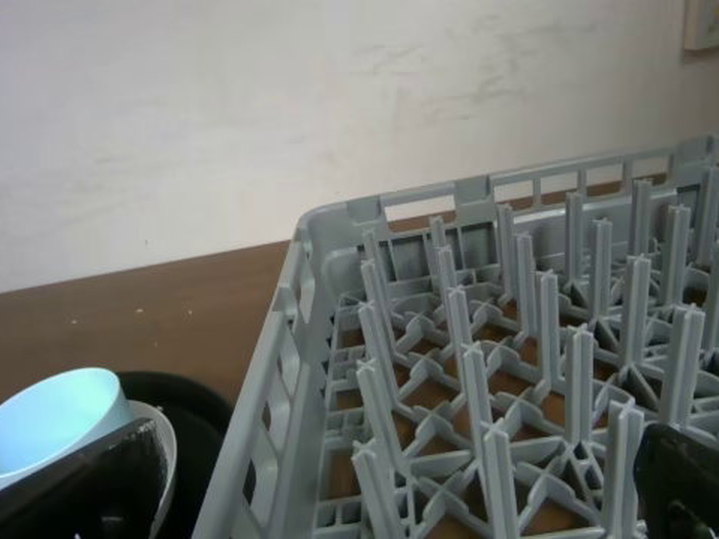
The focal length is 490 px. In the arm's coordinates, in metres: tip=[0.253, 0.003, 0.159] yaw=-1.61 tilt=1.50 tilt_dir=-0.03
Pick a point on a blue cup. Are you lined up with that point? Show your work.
Blue cup: pixel (45, 427)
Spot straight below the gripper: below the picture
Error right in the picture ≈ -0.226 m
Error up in the picture ≈ 0.133 m
Picture right, in the arm's axes = (cos(yaw), sin(yaw)) = (cos(-1.61), sin(-1.61)) = (-0.039, -0.999)
Picture up, in the arm's axes = (-sin(yaw), cos(yaw)) = (0.999, -0.039)
Move = error right × picture right + error up × picture up = -0.226 × (-0.039, -0.999) + 0.133 × (0.999, -0.039) = (0.142, 0.221) m
New position = tip + move = (0.253, 0.003) + (0.142, 0.221) = (0.395, 0.224) m
Length of the move = √(0.142² + 0.221²) = 0.263 m
Lined up (within 0.02 m)? 0.263 ≥ 0.02, so no
